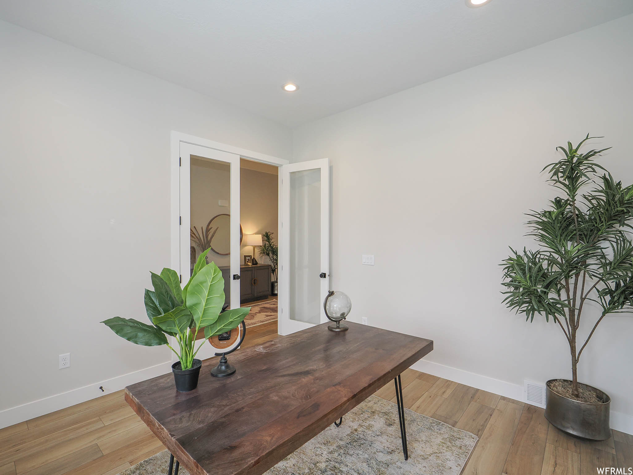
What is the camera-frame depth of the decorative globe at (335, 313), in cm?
208.8
